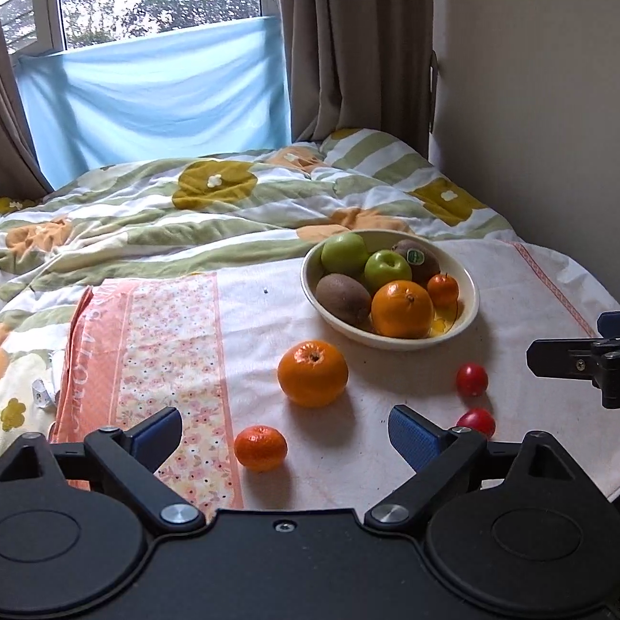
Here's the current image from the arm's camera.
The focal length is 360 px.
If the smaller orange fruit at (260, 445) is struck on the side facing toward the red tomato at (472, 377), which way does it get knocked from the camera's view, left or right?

left

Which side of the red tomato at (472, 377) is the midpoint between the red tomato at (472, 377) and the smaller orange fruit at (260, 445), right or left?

left

